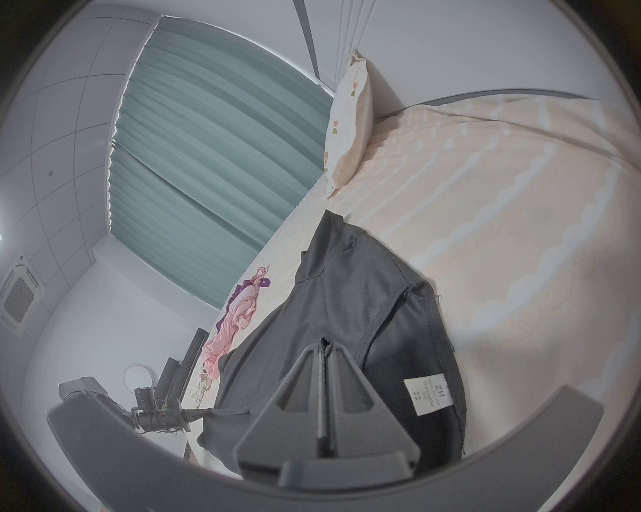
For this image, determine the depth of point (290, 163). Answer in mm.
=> I'd say 1353 millimeters.
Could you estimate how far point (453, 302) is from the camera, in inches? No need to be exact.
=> It's about 4 inches away.
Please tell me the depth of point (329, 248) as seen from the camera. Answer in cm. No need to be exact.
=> 31 centimeters.
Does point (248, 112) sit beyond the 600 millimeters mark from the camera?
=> yes
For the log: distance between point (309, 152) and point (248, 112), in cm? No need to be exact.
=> Just about 62 centimeters.
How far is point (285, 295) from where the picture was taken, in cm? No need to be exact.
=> I'd estimate 38 centimeters.
